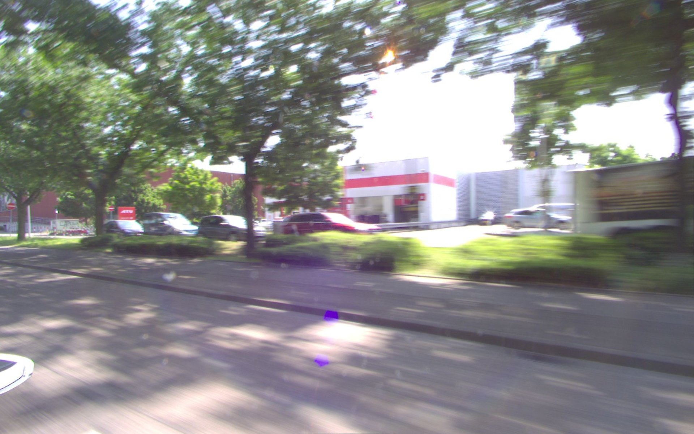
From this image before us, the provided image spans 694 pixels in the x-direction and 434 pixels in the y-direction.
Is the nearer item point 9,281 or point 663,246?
point 663,246

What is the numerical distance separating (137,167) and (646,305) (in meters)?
20.5

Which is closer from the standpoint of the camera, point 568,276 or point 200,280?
point 568,276

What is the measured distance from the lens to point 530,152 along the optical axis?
2030cm

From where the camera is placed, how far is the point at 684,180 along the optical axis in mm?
6726

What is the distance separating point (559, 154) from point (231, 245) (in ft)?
59.7

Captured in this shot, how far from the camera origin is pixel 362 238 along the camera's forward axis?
477 inches

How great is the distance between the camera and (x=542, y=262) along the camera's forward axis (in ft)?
24.0

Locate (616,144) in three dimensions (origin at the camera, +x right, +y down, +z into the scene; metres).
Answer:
(34.99, -9.94, 46.18)

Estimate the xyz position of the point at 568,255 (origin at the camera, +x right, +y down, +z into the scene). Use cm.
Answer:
(511, 72, 820)

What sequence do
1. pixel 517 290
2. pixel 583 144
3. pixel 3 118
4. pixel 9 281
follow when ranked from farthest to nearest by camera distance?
pixel 583 144
pixel 3 118
pixel 9 281
pixel 517 290

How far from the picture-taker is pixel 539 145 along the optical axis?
20.5 m

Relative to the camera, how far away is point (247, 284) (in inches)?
313

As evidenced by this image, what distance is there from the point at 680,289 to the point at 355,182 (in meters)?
35.2

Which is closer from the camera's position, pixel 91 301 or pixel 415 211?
pixel 91 301

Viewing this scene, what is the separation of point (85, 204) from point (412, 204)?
48.3 m

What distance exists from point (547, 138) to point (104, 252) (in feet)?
76.5

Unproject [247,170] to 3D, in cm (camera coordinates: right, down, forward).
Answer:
(-360, -186, 1284)

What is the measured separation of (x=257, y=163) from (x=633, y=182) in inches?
452

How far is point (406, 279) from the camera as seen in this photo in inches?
311

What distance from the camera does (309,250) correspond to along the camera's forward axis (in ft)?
33.8

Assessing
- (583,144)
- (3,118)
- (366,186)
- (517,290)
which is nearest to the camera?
(517,290)

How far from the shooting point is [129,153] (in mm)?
17734
